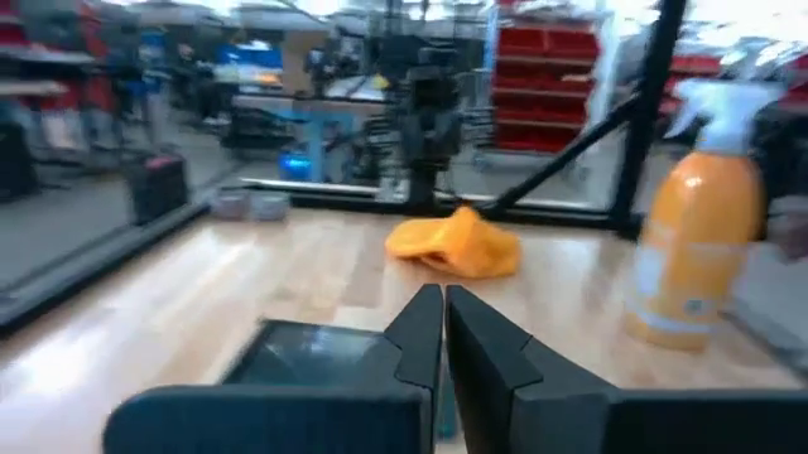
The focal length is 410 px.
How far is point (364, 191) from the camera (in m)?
0.823
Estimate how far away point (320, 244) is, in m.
0.621
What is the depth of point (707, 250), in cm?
38.3
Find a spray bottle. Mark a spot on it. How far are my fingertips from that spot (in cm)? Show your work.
Where the fingertips would meet: pixel (444, 302), depth ≈ 11.0 cm
Spray bottle: pixel (695, 254), depth ≈ 38.7 cm
Ahead = object depth - fingertip depth = 38.7 - 11.0 = 27.7 cm
Right of the fingertips ≈ 26.5 cm
Down from the fingertips ≈ 0.3 cm
Straight-line distance = √(ahead² + right² + down²) = √(27.7² + 26.5² + 0.3²) = 38.3 cm
